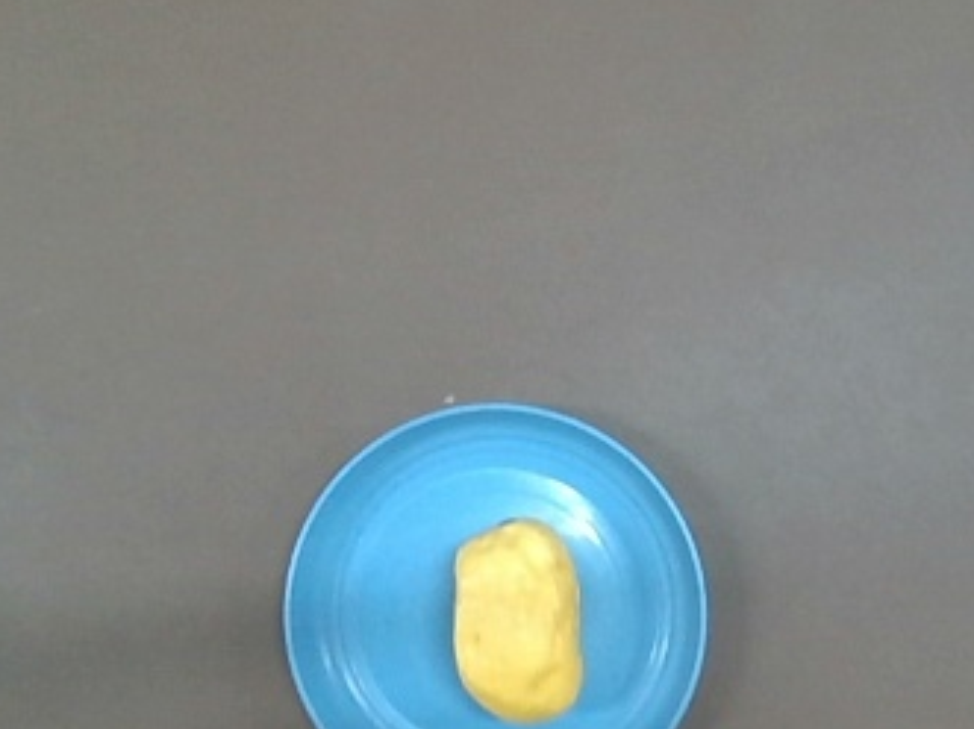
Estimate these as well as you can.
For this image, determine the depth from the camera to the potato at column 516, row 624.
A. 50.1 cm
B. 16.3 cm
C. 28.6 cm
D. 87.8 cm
A
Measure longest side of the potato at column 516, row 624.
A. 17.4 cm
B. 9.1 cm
B
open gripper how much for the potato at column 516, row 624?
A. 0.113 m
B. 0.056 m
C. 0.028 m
B
